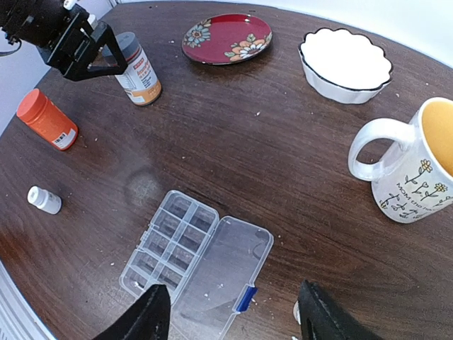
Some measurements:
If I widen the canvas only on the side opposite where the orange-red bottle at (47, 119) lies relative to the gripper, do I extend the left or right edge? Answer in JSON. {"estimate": "right"}
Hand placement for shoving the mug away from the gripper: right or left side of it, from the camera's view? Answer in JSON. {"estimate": "left"}
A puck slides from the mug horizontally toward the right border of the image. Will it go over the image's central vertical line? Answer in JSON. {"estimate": "no"}
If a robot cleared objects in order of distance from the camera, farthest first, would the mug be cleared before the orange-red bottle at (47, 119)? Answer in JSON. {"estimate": "no"}
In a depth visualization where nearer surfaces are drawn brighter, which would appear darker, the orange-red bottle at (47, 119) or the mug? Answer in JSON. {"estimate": "the orange-red bottle"}
